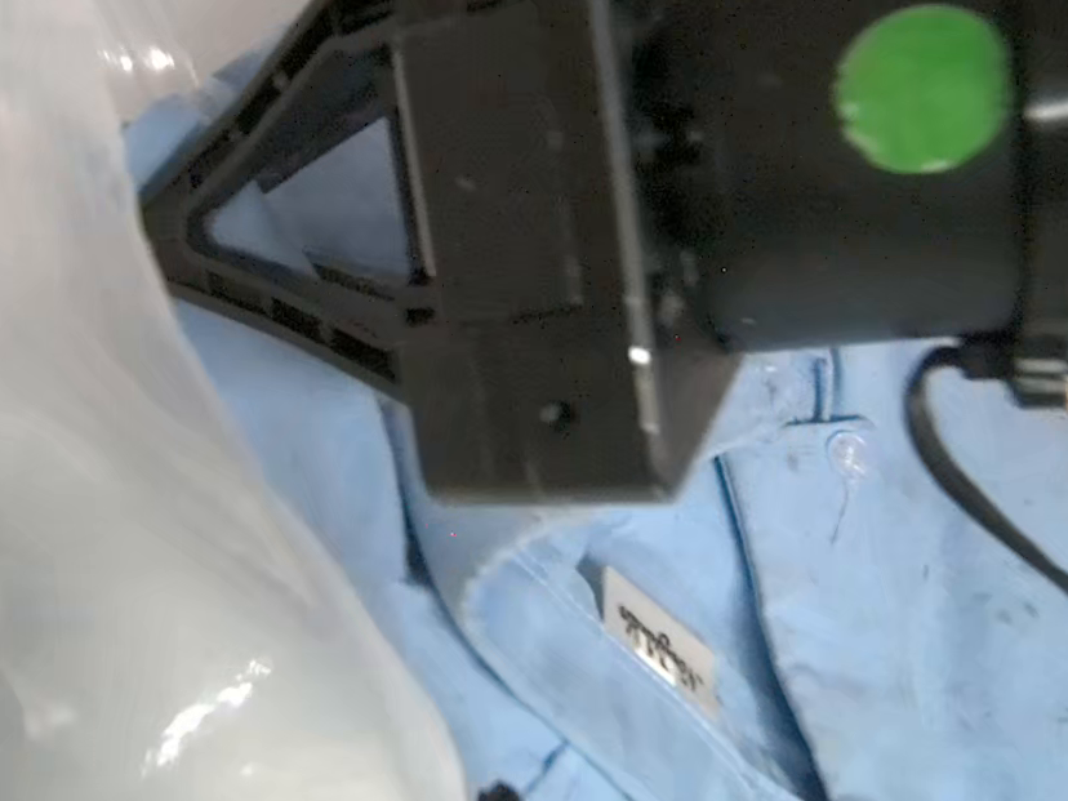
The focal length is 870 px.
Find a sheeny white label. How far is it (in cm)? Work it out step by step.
Location: (642, 624)
Opposite edges: (599, 589), (715, 688)
Span in pixels = sqrt((715 - 599)^2 + (688 - 589)^2) = 153 px
True span ≈ 3.1 cm
Distance from the camera = focal length * true span / span in pixels = 870 * 3.1 / 153 = 17.6 cm
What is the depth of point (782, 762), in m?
0.181
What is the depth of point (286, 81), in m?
0.134
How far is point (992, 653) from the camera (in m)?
0.195
